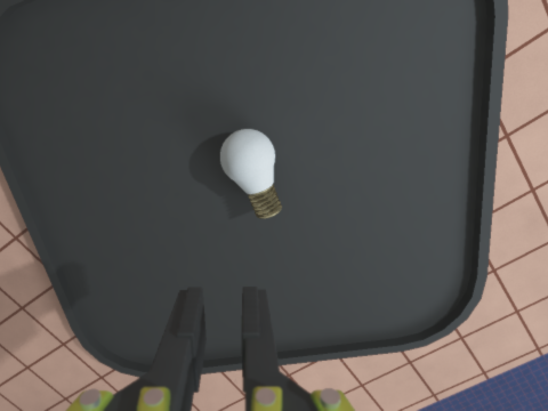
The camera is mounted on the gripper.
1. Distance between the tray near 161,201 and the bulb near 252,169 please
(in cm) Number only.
7.2
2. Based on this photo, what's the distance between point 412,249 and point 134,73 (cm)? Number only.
20.5
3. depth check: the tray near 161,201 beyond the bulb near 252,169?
Yes.
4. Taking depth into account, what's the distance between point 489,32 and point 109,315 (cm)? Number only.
29.5
